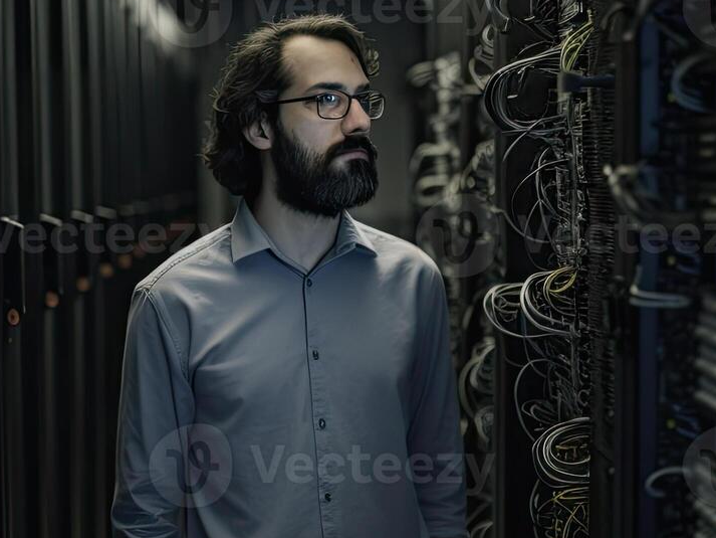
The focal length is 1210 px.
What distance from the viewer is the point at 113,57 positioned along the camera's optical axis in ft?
14.9

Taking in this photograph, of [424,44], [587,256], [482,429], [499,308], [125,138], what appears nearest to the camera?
[587,256]

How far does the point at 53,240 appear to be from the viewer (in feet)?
9.40

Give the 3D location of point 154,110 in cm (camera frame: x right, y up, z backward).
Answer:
(-110, 85, -647)

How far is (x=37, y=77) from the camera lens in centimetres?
272

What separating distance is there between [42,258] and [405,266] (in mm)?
972

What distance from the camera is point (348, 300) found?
208cm

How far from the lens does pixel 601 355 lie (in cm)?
167

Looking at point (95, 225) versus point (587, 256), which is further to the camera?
point (95, 225)

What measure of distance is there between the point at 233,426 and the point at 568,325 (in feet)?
2.02

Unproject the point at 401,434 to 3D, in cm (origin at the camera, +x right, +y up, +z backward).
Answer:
(7, -28, -207)

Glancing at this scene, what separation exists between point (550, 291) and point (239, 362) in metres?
0.57

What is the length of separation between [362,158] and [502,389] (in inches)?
25.5

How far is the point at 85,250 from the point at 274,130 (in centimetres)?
160

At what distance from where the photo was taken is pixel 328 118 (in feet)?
6.89

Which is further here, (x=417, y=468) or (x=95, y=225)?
(x=95, y=225)

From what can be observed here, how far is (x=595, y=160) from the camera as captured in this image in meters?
1.91

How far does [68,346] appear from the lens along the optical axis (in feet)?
10.9

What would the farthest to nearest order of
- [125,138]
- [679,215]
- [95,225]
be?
[125,138]
[95,225]
[679,215]

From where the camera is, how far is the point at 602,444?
1643 millimetres

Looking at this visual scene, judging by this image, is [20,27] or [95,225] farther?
[95,225]

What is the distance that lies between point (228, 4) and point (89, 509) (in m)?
5.85

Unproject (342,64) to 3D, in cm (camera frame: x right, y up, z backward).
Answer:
(-3, 36, -214)
